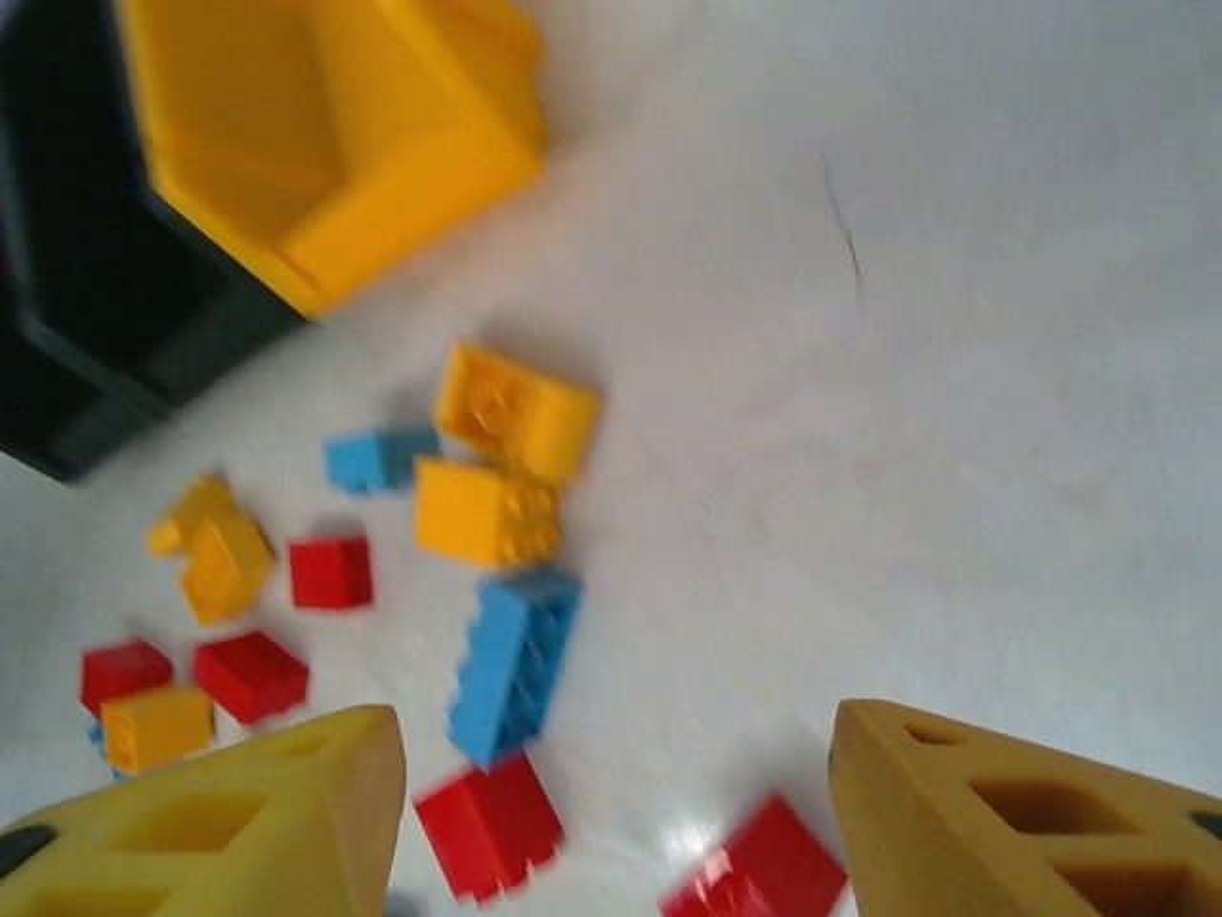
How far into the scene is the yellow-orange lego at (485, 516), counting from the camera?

That's 24.5 centimeters.

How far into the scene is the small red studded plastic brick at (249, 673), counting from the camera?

That's 34.0 centimeters.

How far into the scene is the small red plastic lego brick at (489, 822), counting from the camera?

That's 25.6 centimeters.

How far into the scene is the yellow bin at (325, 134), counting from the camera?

That's 31.7 centimeters.

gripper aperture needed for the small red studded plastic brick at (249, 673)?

It's about 4.9 centimeters across.

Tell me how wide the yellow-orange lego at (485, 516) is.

Somewhere near 3.1 centimeters.

